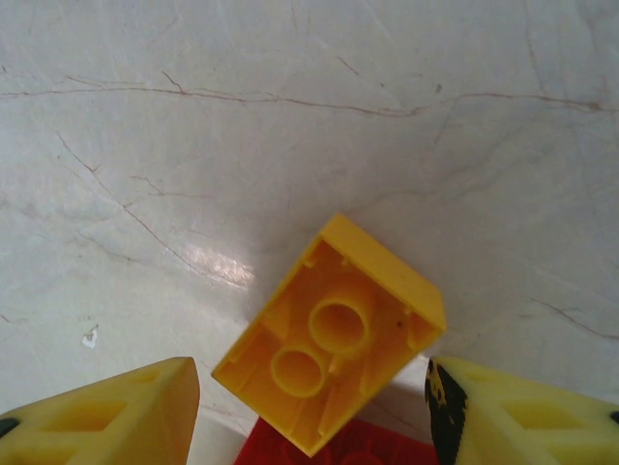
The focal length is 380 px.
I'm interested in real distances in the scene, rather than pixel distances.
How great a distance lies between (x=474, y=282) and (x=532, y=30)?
0.06m

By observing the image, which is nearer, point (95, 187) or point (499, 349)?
point (499, 349)

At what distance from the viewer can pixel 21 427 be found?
6.1cm

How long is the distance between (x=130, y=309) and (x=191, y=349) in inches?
0.98

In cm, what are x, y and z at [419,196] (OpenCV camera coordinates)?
(2.8, -0.9, 9.2)

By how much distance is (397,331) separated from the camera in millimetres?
85

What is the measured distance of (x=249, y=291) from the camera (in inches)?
4.38

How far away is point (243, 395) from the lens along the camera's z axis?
3.67 inches

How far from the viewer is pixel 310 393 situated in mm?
89

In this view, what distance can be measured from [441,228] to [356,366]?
39 mm

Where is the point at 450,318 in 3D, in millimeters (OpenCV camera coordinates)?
(37, 22, 97)

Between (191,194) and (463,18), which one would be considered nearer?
(463,18)

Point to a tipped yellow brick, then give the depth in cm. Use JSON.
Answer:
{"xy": [328, 329], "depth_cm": 8.7}

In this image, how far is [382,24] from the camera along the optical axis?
84mm

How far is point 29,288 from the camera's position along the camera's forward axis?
136mm

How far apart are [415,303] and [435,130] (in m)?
0.04

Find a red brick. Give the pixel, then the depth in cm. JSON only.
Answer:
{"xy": [338, 448], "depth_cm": 10.6}

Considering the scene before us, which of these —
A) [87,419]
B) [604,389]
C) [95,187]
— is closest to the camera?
[87,419]

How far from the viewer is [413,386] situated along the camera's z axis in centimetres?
10.5
